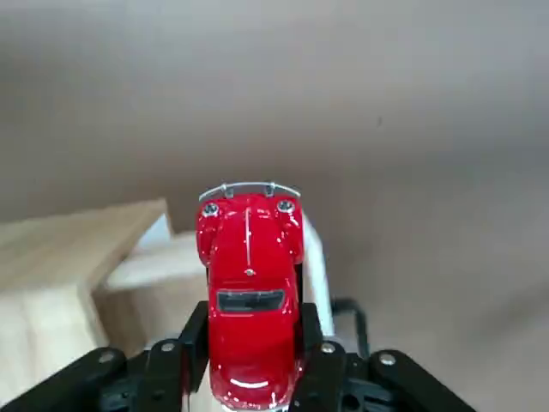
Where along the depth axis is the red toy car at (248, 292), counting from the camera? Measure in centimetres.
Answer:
12 centimetres
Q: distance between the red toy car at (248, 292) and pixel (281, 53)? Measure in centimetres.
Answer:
30 centimetres
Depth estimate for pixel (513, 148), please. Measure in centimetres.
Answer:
39 centimetres
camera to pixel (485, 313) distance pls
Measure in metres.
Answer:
0.45 metres
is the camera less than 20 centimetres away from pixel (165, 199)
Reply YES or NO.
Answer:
NO
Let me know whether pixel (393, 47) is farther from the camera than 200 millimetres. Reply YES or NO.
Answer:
YES
